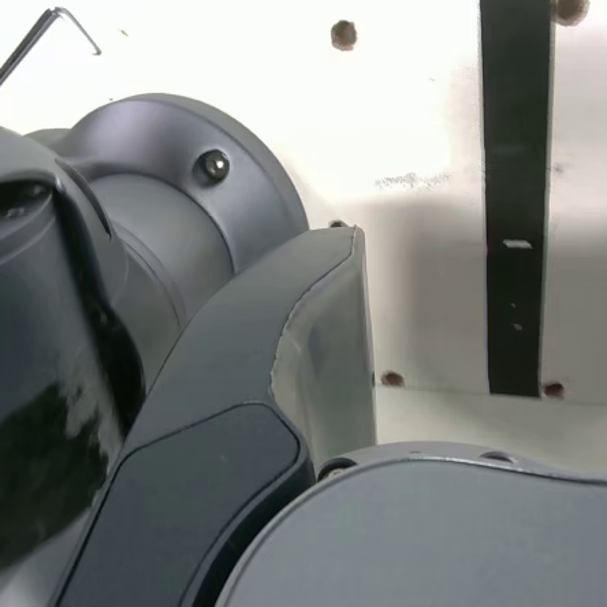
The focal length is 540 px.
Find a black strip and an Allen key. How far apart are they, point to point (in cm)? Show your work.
Black strip: at (517, 185), depth: about 17.1 cm
Allen key: at (22, 48), depth: about 19.1 cm
Difference in the image plane: about 18.1 cm
Depth difference = 19.1 - 17.1 = 2.0 cm
Straight-line distance = sqrt(difference in the image plane^2 + depth difference^2) = sqrt(18.1^2 + 2.0^2) = 18.2 cm
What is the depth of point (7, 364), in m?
0.104
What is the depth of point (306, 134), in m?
0.181
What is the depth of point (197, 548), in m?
0.058
